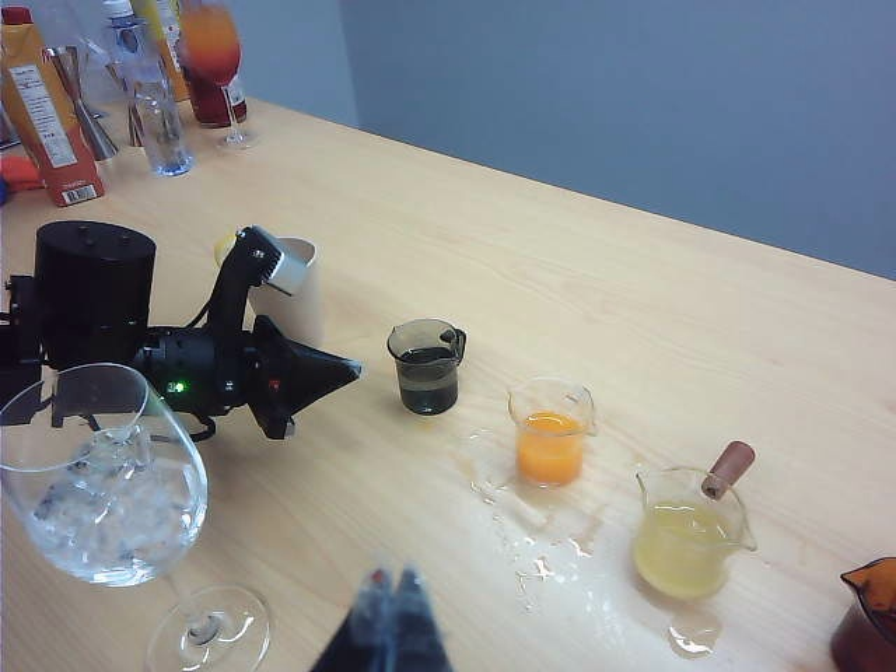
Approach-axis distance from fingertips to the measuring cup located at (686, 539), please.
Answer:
Approximately 0.22 metres.
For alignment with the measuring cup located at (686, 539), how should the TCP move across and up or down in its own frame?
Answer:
The gripper should go 0.15 metres to the right and 0.24 metres down.
